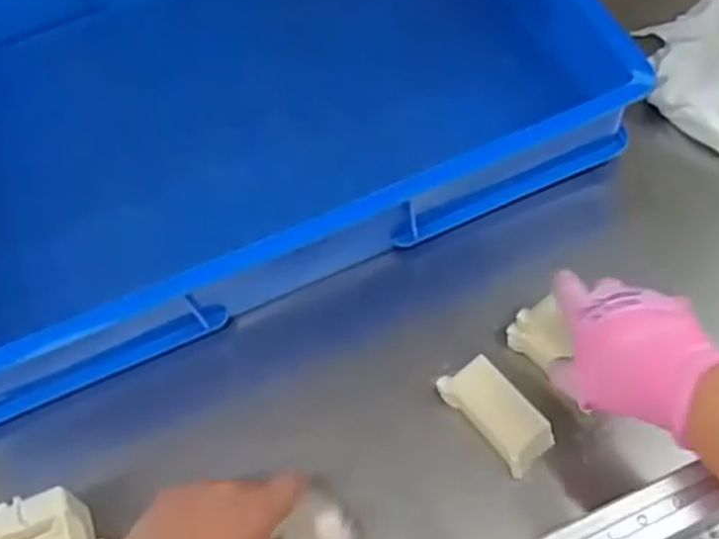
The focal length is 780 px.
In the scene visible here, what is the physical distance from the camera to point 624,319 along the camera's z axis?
43.8 centimetres

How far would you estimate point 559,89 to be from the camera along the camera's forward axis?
711 millimetres

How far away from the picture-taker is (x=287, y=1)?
2.510 feet

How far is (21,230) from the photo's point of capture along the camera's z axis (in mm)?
710

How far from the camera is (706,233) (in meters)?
0.71

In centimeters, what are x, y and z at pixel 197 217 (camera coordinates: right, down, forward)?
(-13.7, -4.5, 69.8)

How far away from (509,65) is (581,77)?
0.09 metres

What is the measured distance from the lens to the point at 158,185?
697 mm

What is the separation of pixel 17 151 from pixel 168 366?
252 millimetres

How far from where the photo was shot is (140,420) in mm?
649

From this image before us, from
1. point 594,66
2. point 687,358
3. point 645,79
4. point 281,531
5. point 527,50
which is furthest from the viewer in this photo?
point 527,50

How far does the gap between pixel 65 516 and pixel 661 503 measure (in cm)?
36.2

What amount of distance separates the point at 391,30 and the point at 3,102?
14.30 inches

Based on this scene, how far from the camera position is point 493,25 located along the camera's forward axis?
748 millimetres

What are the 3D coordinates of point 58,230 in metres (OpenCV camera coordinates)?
(-0.252, -0.032, 0.701)

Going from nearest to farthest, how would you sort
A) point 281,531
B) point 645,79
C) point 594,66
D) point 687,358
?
point 687,358
point 281,531
point 645,79
point 594,66

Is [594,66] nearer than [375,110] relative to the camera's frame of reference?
Yes

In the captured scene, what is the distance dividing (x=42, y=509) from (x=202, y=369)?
0.570 ft

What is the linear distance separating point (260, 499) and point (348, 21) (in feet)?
1.59

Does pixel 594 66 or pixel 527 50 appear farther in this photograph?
pixel 527 50

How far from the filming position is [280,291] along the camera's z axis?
633mm

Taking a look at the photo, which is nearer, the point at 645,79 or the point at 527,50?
the point at 645,79

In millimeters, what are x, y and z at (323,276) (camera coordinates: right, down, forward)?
(-26, 6, 636)
